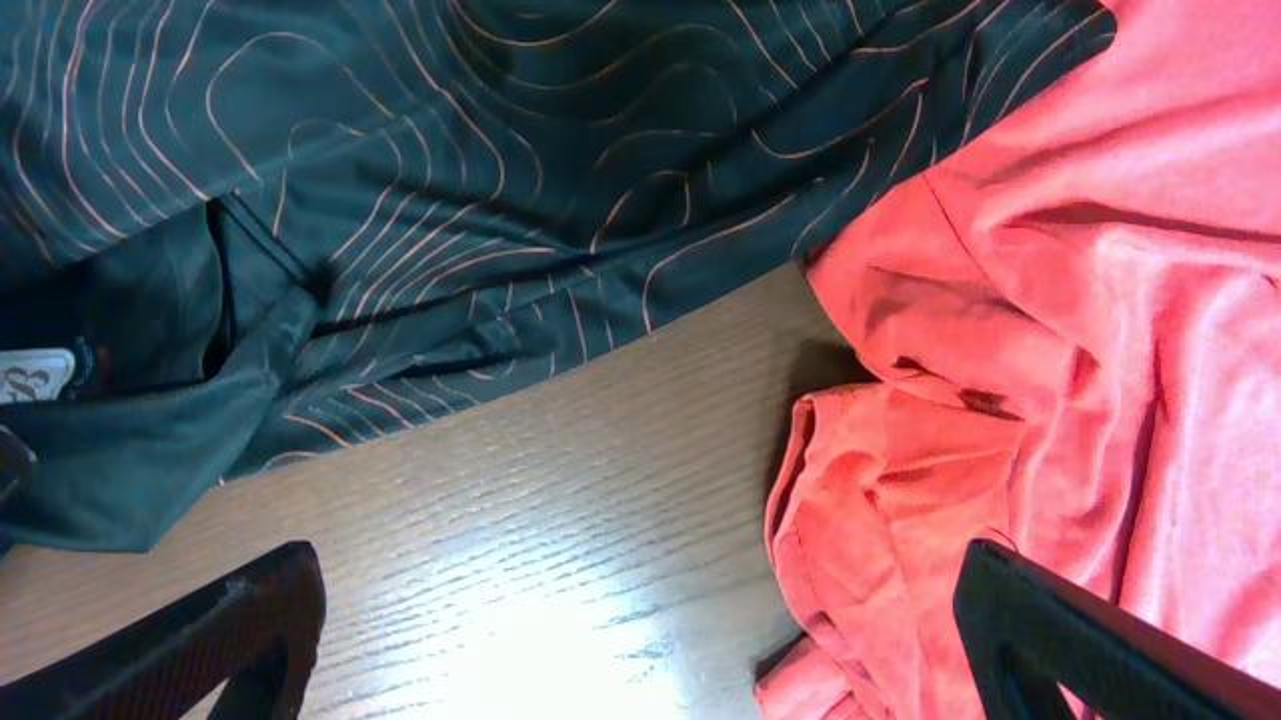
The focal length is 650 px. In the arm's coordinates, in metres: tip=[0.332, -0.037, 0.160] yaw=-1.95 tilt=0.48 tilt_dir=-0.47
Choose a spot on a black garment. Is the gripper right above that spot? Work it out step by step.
Black garment: pixel (509, 173)
Spot straight below the gripper: (615, 461)
Gap right in the picture ≈ -0.044 m
Gap up in the picture ≈ 0.116 m
Picture right, in the arm's axes = (cos(yaw), sin(yaw)) = (cos(-1.95), sin(-1.95)) = (-0.370, -0.929)
Picture up, in the arm's axes = (-sin(yaw), cos(yaw)) = (0.929, -0.370)
Move = gap right × picture right + gap up × picture up = -0.044 × (-0.370, -0.929) + 0.116 × (0.929, -0.370) = (0.124, -0.002) m
Target = tip + move = (0.332, -0.037) + (0.124, -0.002) = (0.456, -0.039) m
Length of the move = √(0.124² + (-0.002)²) = 0.124 m
Lined up (within 0.02 m)? 0.124 ≥ 0.02, so no
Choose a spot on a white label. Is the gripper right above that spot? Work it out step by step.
White label: pixel (37, 371)
Spot straight below the gripper: (615, 461)
Gap right in the picture ≈ -0.227 m
Gap up in the picture ≈ 0.035 m
Picture right, in the arm's axes = (cos(yaw), sin(yaw)) = (cos(-1.95), sin(-1.95)) = (-0.370, -0.929)
Picture up, in the arm's axes = (-sin(yaw), cos(yaw)) = (0.929, -0.370)
Move = gap right × picture right + gap up × picture up = -0.227 × (-0.370, -0.929) + 0.035 × (0.929, -0.370) = (0.117, 0.198) m
Target = tip + move = (0.332, -0.037) + (0.117, 0.198) = (0.449, 0.161) m
Length of the move = √(0.117² + 0.198²) = 0.230 m
Lined up (within 0.02 m)? 0.230 ≥ 0.02, so no
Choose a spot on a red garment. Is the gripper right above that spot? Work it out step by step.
Red garment: pixel (1047, 287)
Spot straight below the gripper: (615, 461)
Gap right in the picture ≈ 0.170 m
Gap up in the picture ≈ 0.071 m
Picture right, in the arm's axes = (cos(yaw), sin(yaw)) = (cos(-1.95), sin(-1.95)) = (-0.370, -0.929)
Picture up, in the arm's axes = (-sin(yaw), cos(yaw)) = (0.929, -0.370)
Move = gap right × picture right + gap up × picture up = 0.170 × (-0.370, -0.929) + 0.071 × (0.929, -0.370) = (0.003, -0.184) m
Target = tip + move = (0.332, -0.037) + (0.003, -0.184) = (0.335, -0.221) m
Length of the move = √(0.003² + (-0.184)²) = 0.184 m
Lined up (within 0.02 m)? 0.184 ≥ 0.02, so no
